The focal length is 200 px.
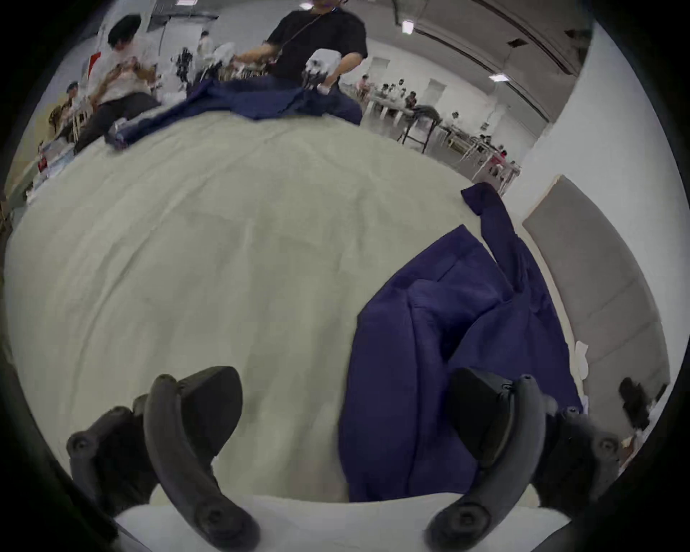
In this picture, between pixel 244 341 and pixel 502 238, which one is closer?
pixel 244 341

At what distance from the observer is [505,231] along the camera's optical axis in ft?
1.262

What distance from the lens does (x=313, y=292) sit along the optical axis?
0.188 metres

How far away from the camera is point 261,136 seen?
361 millimetres

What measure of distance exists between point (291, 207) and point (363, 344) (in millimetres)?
187

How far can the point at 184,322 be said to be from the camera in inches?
5.25

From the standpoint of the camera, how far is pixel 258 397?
12.5 centimetres

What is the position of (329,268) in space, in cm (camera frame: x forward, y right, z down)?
(20.9, -1.6, -0.8)

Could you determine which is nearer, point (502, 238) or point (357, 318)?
point (357, 318)

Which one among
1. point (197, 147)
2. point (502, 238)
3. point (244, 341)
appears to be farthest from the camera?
point (502, 238)

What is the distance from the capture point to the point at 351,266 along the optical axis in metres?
0.220

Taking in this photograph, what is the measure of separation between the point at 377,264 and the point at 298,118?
0.612 m

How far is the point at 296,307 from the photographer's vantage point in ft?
0.572

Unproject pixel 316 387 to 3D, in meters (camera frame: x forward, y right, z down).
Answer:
(0.141, -0.022, 0.086)

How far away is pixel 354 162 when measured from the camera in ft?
1.288

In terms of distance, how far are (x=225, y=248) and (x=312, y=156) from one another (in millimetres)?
277

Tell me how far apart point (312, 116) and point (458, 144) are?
288.91 inches

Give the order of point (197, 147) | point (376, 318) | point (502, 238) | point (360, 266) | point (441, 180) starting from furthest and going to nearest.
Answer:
point (441, 180) → point (502, 238) → point (197, 147) → point (360, 266) → point (376, 318)

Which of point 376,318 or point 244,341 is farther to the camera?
point 376,318

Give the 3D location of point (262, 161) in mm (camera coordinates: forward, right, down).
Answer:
(296, -141, -198)

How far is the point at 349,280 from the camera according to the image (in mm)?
209

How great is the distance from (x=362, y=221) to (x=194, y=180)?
10.17 inches

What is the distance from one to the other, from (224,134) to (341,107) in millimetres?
576
